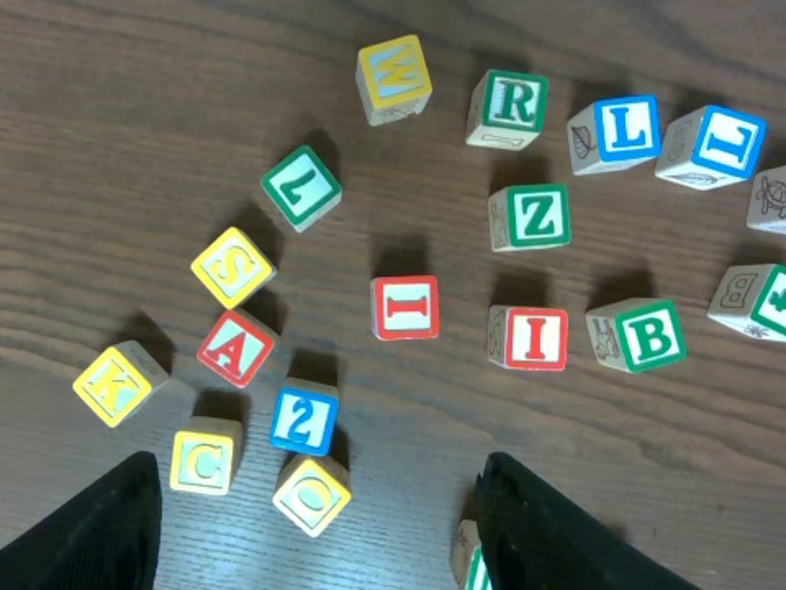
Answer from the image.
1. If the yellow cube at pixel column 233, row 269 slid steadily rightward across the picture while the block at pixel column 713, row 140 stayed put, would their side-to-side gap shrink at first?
Yes.
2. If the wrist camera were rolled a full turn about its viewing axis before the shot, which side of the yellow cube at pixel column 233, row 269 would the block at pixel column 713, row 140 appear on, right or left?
Right.
